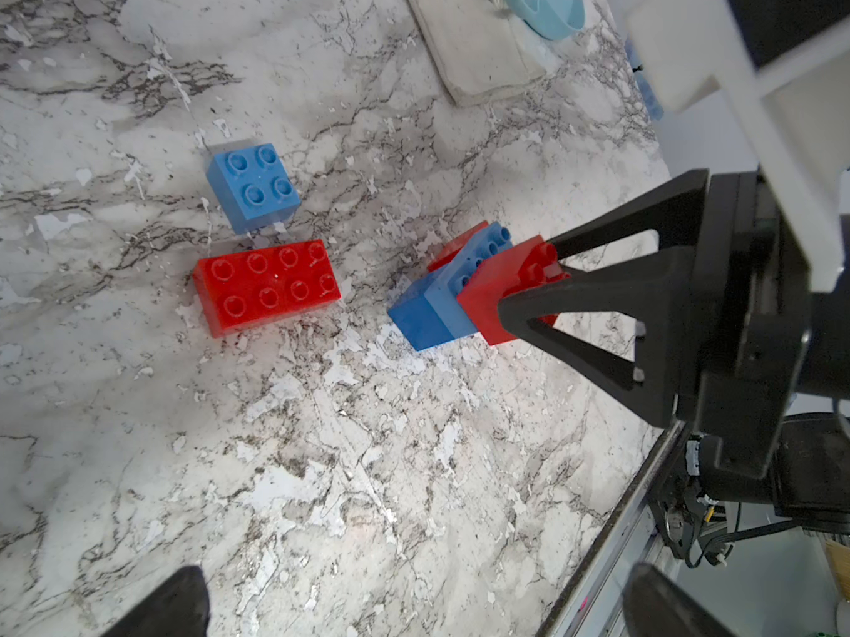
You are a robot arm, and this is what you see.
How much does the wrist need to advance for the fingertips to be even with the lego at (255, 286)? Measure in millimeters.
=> 126
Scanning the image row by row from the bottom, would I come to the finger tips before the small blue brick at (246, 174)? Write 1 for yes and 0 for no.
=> 1
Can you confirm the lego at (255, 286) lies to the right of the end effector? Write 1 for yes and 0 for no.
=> 0
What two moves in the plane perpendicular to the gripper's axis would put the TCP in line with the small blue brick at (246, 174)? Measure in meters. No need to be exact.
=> 0.08 left and 0.06 up
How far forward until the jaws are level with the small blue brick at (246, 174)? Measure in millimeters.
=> 156
